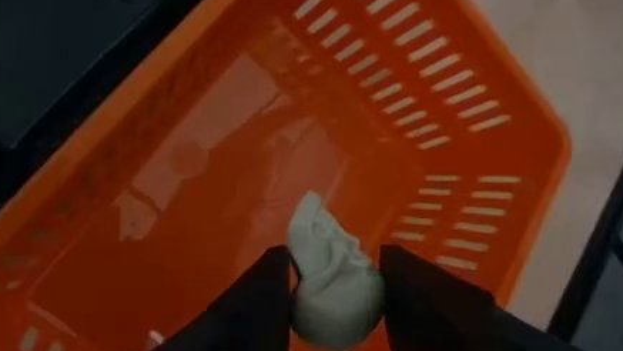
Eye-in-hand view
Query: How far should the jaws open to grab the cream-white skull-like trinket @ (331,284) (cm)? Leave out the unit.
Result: 1.6
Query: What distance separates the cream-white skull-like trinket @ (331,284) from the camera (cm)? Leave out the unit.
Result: 9.3
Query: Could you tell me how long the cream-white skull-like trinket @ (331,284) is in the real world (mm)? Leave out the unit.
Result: 31
